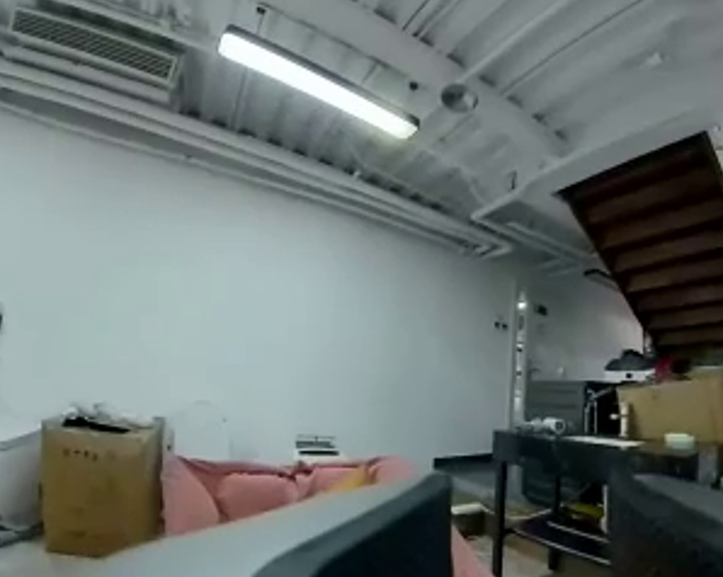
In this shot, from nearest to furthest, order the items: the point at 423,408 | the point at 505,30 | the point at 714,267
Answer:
the point at 505,30 → the point at 714,267 → the point at 423,408

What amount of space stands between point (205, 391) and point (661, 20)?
3.67 m

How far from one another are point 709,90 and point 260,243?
3.27 m

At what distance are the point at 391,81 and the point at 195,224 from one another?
177.9 centimetres

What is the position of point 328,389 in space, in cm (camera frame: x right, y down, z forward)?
(-29.1, 81.3, 310.5)

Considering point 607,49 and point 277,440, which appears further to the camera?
point 277,440

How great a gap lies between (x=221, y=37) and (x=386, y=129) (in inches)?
40.58

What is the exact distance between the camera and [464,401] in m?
3.50

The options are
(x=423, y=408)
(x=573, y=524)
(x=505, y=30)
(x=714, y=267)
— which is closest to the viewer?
(x=573, y=524)

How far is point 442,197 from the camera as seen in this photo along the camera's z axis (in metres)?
3.53

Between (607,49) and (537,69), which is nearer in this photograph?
(607,49)

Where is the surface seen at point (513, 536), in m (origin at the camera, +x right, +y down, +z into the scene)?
(0.885, 1.709, 2.044)

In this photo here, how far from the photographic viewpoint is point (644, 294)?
2733 millimetres

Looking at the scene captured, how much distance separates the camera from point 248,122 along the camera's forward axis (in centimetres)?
308.5

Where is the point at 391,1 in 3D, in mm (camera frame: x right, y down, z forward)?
(35, -1519, 1760)

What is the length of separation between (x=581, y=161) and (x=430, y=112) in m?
1.10

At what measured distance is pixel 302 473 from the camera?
899 millimetres

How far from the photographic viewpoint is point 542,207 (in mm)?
2849

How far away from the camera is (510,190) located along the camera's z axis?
9.481 ft

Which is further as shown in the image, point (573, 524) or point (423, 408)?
point (423, 408)

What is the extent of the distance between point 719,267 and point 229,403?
3.97m

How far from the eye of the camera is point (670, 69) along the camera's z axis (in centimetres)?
143.6

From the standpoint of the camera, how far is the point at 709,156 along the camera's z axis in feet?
5.26
